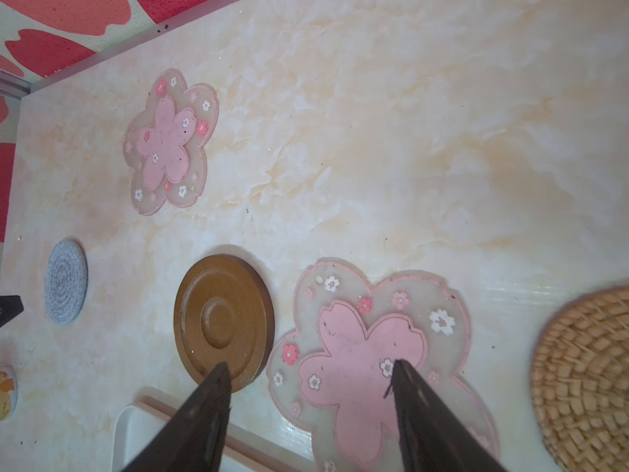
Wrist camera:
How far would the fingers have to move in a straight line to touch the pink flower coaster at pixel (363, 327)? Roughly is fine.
100 millimeters.
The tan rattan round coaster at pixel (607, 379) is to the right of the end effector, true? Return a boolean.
True
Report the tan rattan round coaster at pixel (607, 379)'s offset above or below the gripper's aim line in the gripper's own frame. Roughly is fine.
32 millimeters down.
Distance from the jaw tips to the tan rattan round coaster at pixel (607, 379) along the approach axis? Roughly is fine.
19 millimeters.
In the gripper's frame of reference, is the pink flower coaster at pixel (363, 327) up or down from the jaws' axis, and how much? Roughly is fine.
56 millimeters down.
